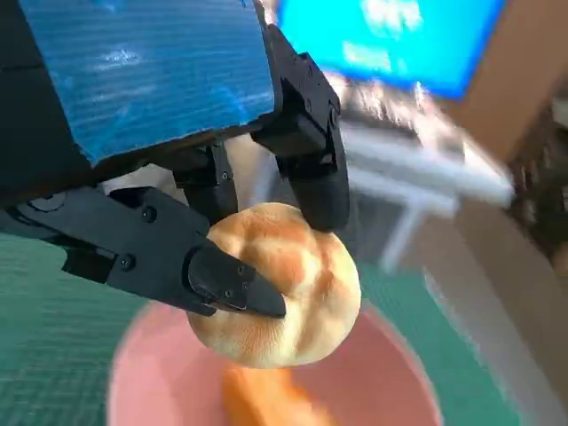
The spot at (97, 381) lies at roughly 27.3 centimetres from the camera.
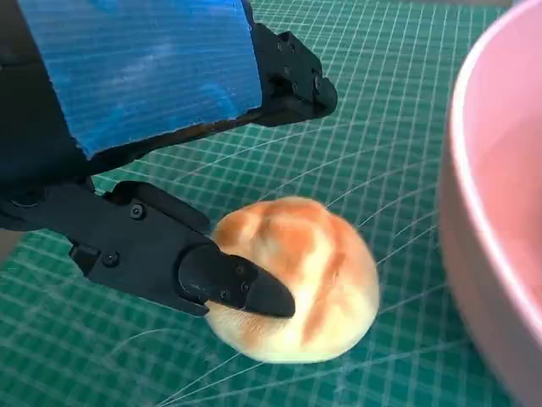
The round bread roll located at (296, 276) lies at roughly 13.4 centimetres from the camera.
